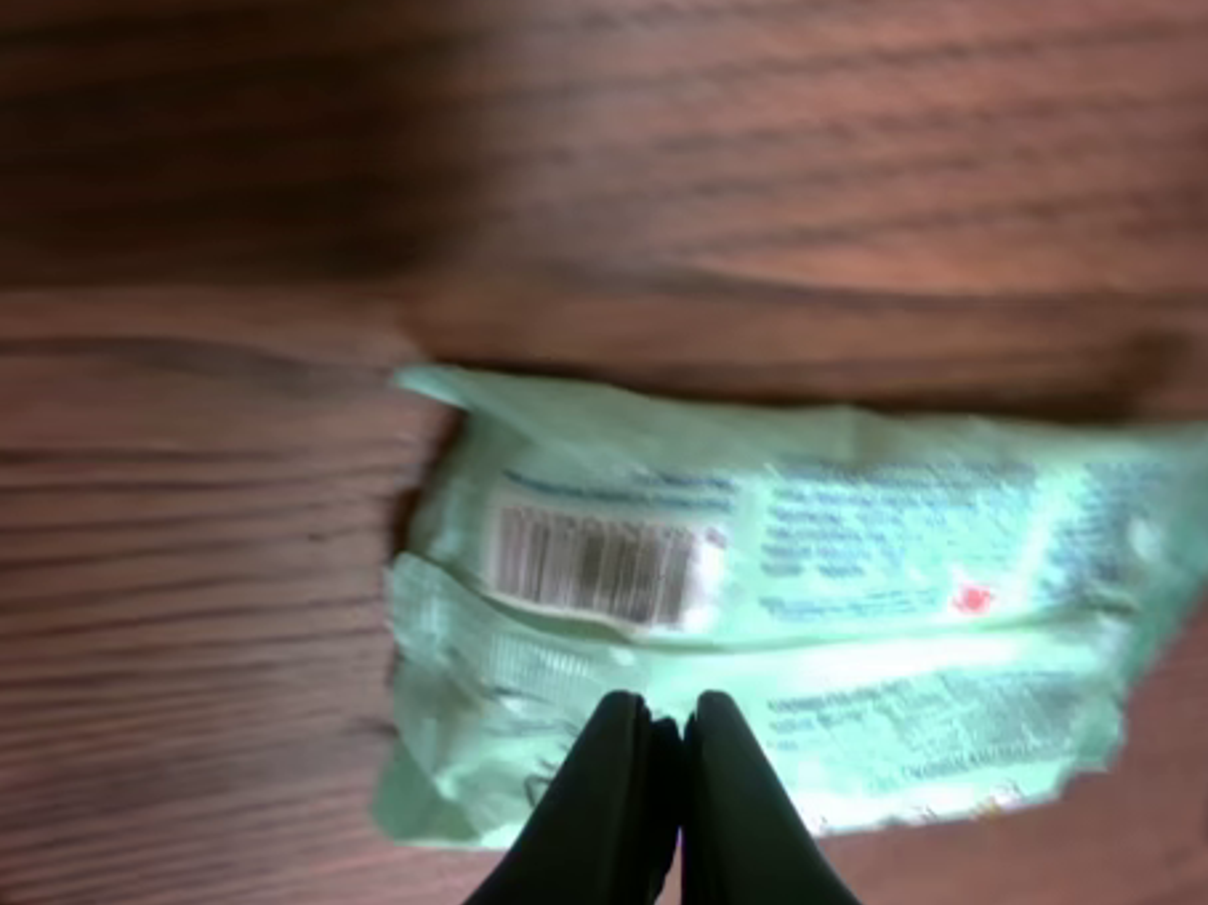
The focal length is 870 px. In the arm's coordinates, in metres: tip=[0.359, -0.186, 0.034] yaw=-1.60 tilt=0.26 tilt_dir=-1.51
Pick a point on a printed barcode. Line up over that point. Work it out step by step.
Printed barcode: pixel (581, 562)
Where the gripper would land: (608, 638)
Error right in the image: about -0.003 m
Error up in the image: about 0.012 m
Image right, in the arm's axes = (cos(yaw), sin(yaw)) = (cos(-1.60), sin(-1.60)) = (-0.029, -1.000)
Image up, in the arm's axes = (-sin(yaw), cos(yaw)) = (1.000, -0.029)
Move = error right * image right + error up * image up = -0.003 * (-0.029, -1.000) + 0.012 * (1.000, -0.029) = (0.012, 0.003) m
Goal = tip + move = (0.359, -0.186) + (0.012, 0.003) = (0.371, -0.183) m
Distance to move = sqrt(0.012^2 + 0.003^2) = 0.012 m
Lined up to begin with (within 0.02 m)? 0.012 < 0.02, so yes
